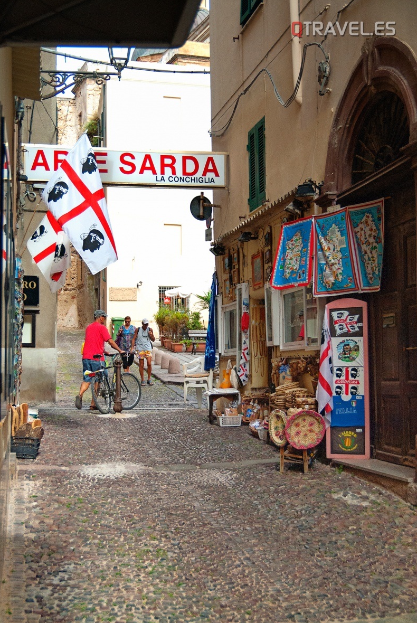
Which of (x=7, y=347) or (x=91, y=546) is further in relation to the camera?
(x=91, y=546)

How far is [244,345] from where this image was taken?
12.3 metres

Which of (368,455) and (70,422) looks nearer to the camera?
(368,455)

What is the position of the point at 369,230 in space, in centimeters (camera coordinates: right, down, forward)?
(183, -92, 794)

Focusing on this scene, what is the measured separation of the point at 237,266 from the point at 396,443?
6012mm

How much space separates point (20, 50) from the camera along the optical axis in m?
6.86

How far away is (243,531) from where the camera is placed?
594 centimetres

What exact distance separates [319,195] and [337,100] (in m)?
1.15

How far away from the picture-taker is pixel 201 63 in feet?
113

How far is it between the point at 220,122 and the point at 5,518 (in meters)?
10.9

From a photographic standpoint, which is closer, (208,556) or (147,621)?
(147,621)

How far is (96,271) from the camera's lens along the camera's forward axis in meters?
9.90

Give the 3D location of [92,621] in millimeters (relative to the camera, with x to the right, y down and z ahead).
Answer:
(-681, 1821, 4092)

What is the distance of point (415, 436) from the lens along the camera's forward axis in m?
7.09

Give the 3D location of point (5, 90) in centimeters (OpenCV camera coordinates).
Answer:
(-170, -186, 586)

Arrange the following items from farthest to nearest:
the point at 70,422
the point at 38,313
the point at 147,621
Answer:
1. the point at 38,313
2. the point at 70,422
3. the point at 147,621

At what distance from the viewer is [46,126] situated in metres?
14.8

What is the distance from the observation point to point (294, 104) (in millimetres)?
9915

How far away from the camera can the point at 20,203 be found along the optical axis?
13.4 metres

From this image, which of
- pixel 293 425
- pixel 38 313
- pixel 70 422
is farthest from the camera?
pixel 38 313

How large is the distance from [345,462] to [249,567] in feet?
9.73

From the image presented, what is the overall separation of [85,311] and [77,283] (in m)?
2.98

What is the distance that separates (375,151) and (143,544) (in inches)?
197
